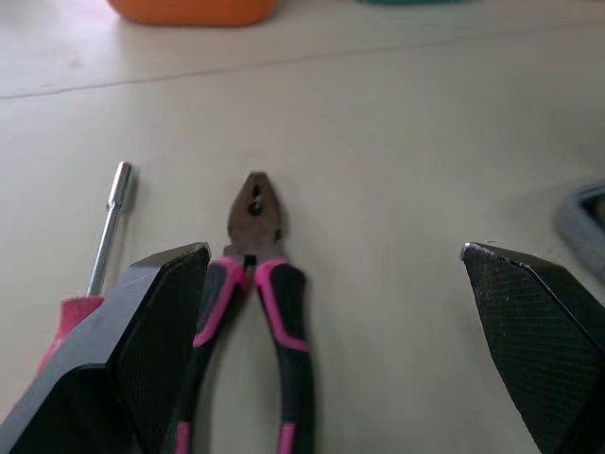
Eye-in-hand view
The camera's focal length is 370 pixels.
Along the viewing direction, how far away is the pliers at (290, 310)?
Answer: Along the camera's viewing axis, the pliers at (290, 310) is 15.3 centimeters out.
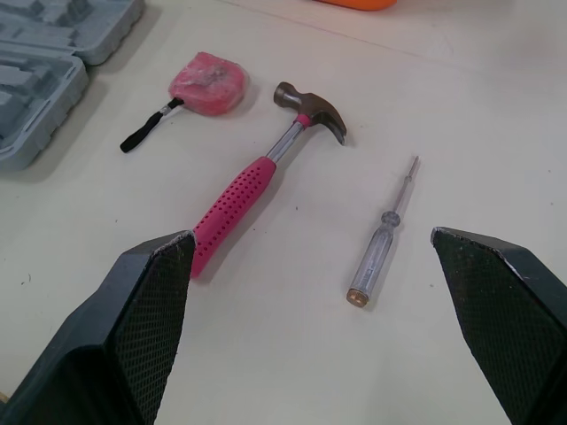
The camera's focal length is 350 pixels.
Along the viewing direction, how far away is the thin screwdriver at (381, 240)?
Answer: Along the camera's viewing axis, the thin screwdriver at (381, 240) is 23.2 centimeters out.
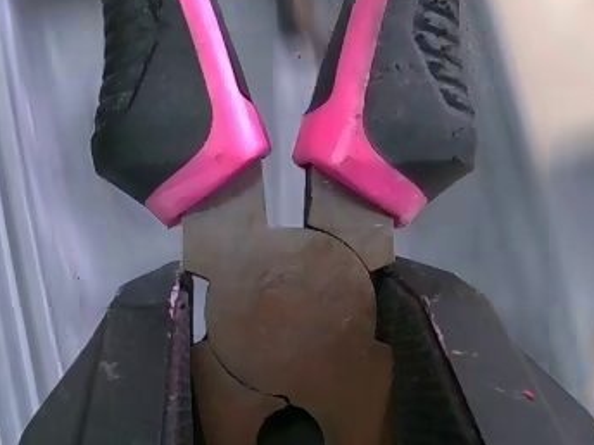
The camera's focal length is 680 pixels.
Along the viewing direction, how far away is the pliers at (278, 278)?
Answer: Along the camera's viewing axis, the pliers at (278, 278) is 8.4 centimeters out.
